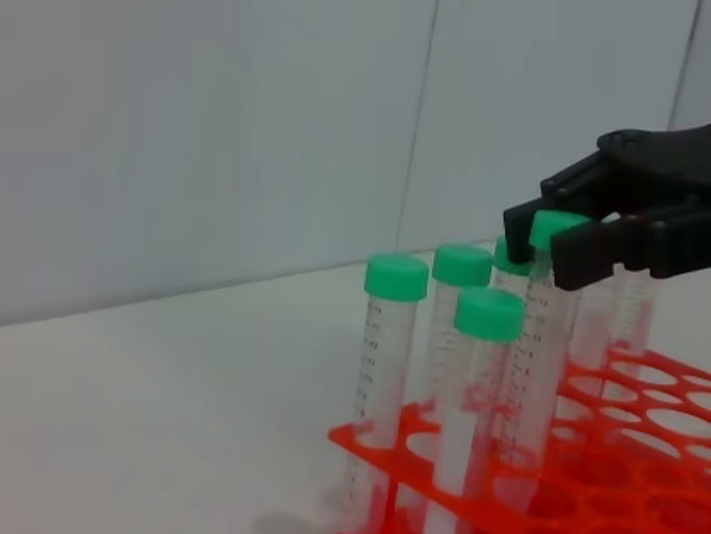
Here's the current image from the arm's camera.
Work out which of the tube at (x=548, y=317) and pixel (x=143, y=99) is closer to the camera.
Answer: The tube at (x=548, y=317) is in front.
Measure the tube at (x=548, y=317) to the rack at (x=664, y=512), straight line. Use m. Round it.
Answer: approx 0.07 m
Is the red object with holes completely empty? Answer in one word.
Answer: No
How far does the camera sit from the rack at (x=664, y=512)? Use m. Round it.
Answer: 0.35 m from the camera.
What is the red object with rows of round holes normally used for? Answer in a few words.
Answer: Holding test tubes upright
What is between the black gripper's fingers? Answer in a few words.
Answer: A clear tube's green cap
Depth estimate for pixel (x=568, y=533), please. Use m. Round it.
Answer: Somewhere near 0.33 m.
